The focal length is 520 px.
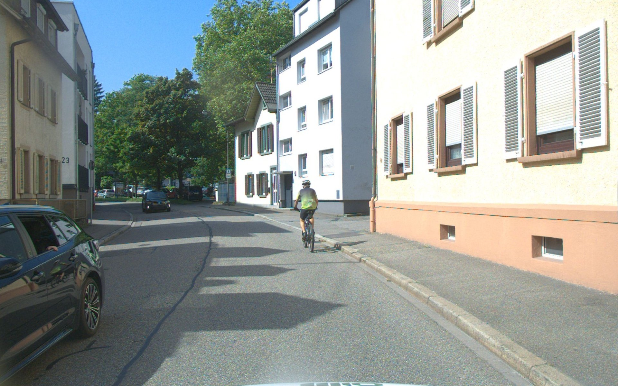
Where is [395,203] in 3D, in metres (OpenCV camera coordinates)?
(2.30, 0.37, 14.69)

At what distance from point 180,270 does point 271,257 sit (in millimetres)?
2481

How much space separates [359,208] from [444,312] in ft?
71.0

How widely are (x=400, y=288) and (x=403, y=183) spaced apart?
21.0ft

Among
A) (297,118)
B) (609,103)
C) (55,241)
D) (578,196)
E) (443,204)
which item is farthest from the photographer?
(297,118)

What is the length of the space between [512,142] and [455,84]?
265 centimetres

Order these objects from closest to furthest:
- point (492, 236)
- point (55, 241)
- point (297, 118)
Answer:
point (55, 241) < point (492, 236) < point (297, 118)

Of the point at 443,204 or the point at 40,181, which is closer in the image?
the point at 443,204

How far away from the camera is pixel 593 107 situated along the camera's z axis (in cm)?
678

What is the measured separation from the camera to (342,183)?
27.8 meters

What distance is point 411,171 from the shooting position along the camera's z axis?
44.3 ft

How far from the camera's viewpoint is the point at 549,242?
8.03 meters

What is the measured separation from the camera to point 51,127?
21.6m

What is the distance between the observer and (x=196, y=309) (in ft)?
22.3

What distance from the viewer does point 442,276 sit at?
8.50m

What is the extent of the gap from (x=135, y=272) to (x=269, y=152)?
89.9ft

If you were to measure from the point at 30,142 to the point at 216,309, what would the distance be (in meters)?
15.0

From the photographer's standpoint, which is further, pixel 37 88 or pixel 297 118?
pixel 297 118

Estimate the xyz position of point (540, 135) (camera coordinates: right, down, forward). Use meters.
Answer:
(3.59, -0.82, 8.25)

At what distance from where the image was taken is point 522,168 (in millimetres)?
8546

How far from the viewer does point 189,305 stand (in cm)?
699

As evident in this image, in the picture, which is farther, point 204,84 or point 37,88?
point 204,84

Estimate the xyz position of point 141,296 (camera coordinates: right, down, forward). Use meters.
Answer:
(-2.57, 1.52, 7.73)
